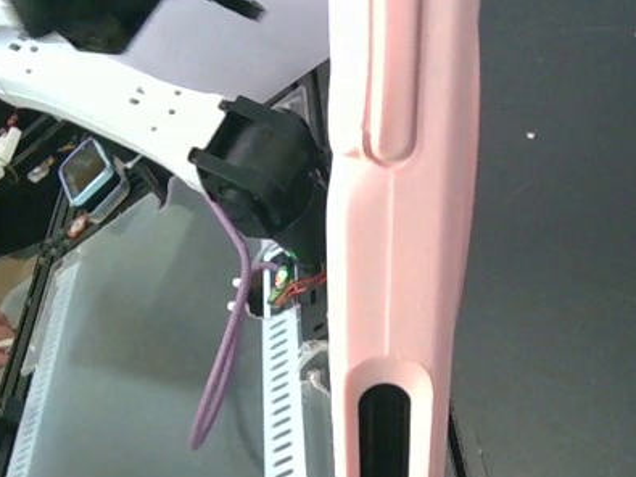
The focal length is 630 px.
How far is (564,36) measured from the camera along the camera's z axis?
545mm

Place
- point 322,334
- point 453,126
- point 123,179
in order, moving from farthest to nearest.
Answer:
1. point 123,179
2. point 322,334
3. point 453,126

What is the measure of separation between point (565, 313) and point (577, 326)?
0.013 meters

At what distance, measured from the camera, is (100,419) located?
655mm

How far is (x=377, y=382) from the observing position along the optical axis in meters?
0.065

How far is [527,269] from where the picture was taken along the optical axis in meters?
0.427

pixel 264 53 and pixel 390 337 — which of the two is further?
pixel 264 53

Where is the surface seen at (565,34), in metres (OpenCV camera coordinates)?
(0.215, -0.176, 0.543)

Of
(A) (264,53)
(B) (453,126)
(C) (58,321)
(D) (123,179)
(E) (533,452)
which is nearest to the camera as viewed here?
(B) (453,126)

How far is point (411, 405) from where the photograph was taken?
0.213ft

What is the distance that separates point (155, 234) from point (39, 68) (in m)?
0.343

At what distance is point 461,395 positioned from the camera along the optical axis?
402 mm

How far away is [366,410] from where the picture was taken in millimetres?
66

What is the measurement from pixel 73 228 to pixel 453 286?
1.031 m

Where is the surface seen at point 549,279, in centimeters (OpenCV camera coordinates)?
(15.6, 2.7, 41.1)

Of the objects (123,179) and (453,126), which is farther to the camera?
(123,179)

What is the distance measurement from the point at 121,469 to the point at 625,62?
55.8 cm

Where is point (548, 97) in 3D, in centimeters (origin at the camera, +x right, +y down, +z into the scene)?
(18.9, -11.5, 51.4)

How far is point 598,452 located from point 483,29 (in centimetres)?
43.9

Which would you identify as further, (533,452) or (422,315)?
(533,452)

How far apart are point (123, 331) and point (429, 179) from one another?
0.718 meters

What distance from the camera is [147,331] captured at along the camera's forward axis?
695 mm

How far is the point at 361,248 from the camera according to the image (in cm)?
6.1
